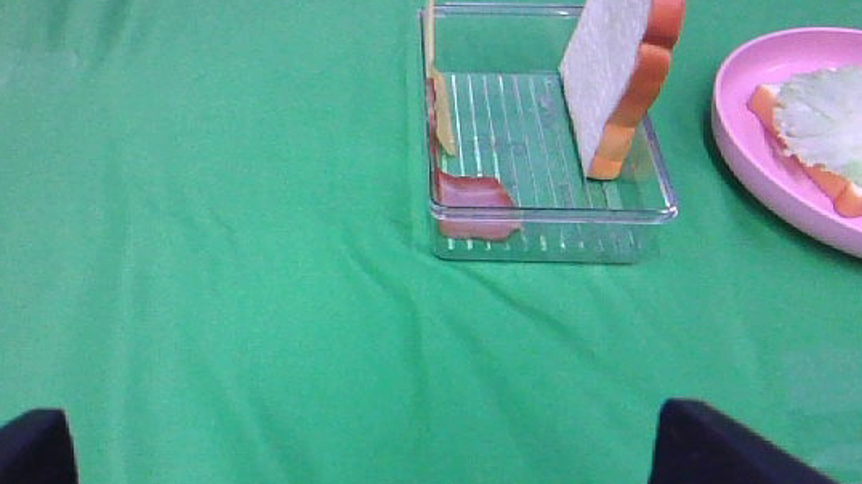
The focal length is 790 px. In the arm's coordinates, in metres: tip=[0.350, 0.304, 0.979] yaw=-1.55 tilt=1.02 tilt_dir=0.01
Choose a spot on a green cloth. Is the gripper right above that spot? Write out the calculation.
Green cloth: pixel (362, 454)
Spot straight below the gripper: below the picture
Error right in the picture ≈ 0.010 m
Error up in the picture ≈ 0.109 m
Picture right, in the arm's axes = (cos(yaw), sin(yaw)) = (cos(-1.55), sin(-1.55)) = (0.021, -1.000)
Picture up, in the arm's axes = (-sin(yaw), cos(yaw)) = (1.000, 0.021)
Move = error right × picture right + error up × picture up = 0.010 × (0.021, -1.000) + 0.109 × (1.000, 0.021) = (0.109, -0.008) m
Target = tip + move = (0.350, 0.304) + (0.109, -0.008) = (0.459, 0.296) m
Length of the move = √(0.109² + (-0.008)²) = 0.109 m
Lined up (within 0.02 m)? 0.109 ≥ 0.02, so no
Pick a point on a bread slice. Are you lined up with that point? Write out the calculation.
Bread slice: pixel (616, 61)
Spot straight below the gripper: below the picture
Error right in the picture ≈ 0.155 m
Error up in the picture ≈ 0.323 m
Picture right, in the arm's axes = (cos(yaw), sin(yaw)) = (cos(-1.55), sin(-1.55)) = (0.021, -1.000)
Picture up, in the arm's axes = (-sin(yaw), cos(yaw)) = (1.000, 0.021)
Move = error right × picture right + error up × picture up = 0.155 × (0.021, -1.000) + 0.323 × (1.000, 0.021) = (0.326, -0.148) m
Target = tip + move = (0.350, 0.304) + (0.326, -0.148) = (0.676, 0.156) m
Length of the move = √(0.326² + (-0.148)²) = 0.358 m
Lined up (within 0.02 m)? 0.358 ≥ 0.02, so no
